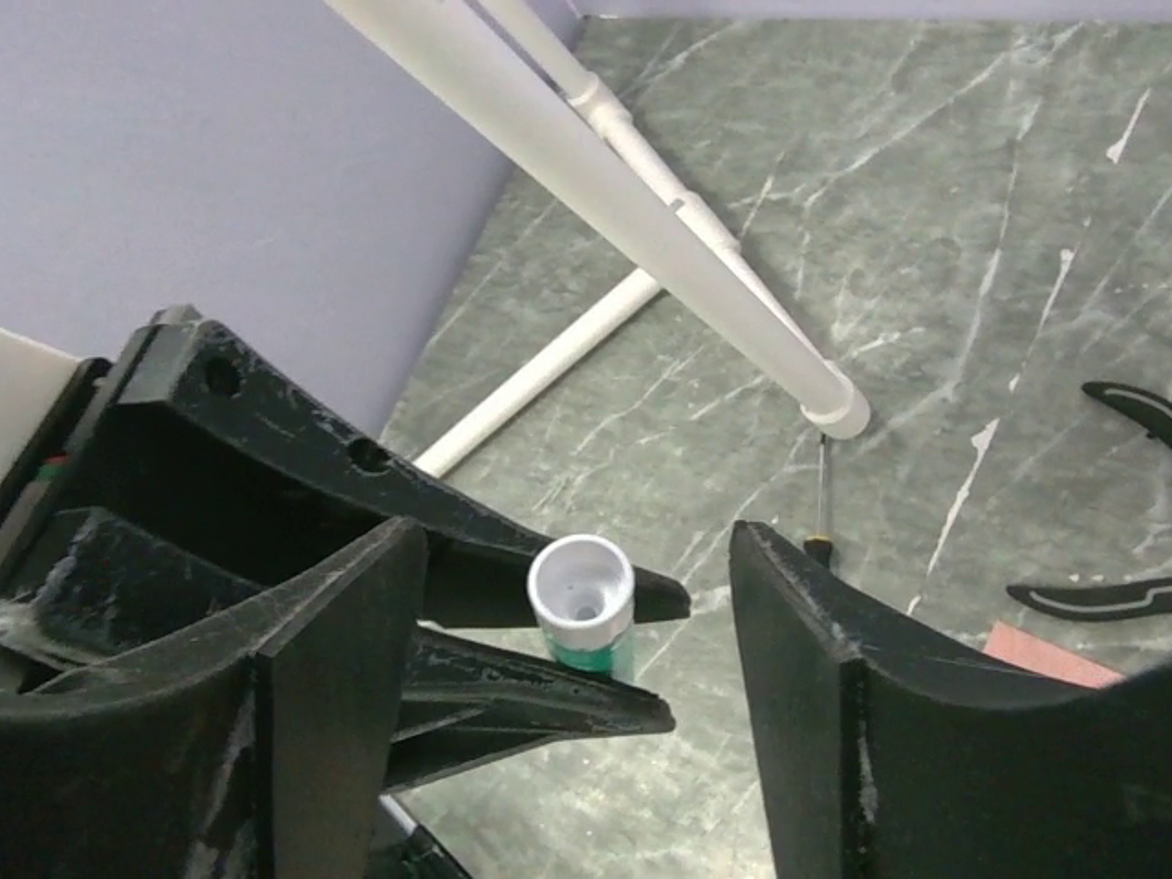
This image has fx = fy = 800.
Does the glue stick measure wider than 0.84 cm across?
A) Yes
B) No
A
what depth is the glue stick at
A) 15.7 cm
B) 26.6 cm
A
